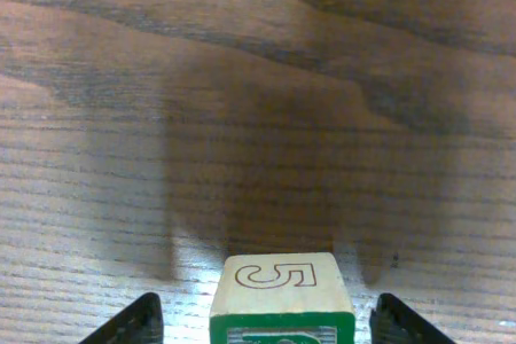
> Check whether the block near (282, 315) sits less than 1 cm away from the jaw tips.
no
